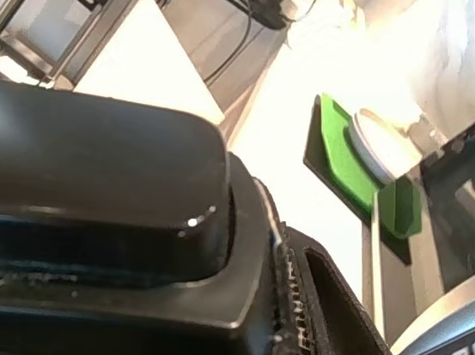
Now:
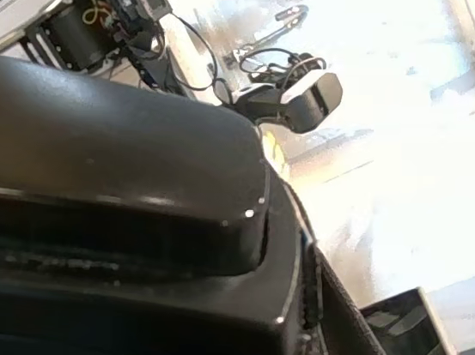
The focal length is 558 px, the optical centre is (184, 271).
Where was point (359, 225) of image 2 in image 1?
[457, 42]
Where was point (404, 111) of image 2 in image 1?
out of view
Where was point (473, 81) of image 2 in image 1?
out of view
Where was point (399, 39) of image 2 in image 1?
out of view
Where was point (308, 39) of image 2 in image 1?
out of view
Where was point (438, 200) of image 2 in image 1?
out of view
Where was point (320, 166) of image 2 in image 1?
out of view
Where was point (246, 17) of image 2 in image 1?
out of view
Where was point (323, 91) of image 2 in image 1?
out of view
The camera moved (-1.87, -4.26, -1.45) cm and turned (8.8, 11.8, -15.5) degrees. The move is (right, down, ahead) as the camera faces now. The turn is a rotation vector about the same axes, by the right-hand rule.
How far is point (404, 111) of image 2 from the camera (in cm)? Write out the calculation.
Match in image 1: out of view, so can't triangulate
Depth by eye ≈ 163.1 cm
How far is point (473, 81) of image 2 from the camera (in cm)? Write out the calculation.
Match in image 1: out of view, so can't triangulate
Depth by eye ≈ 156.0 cm
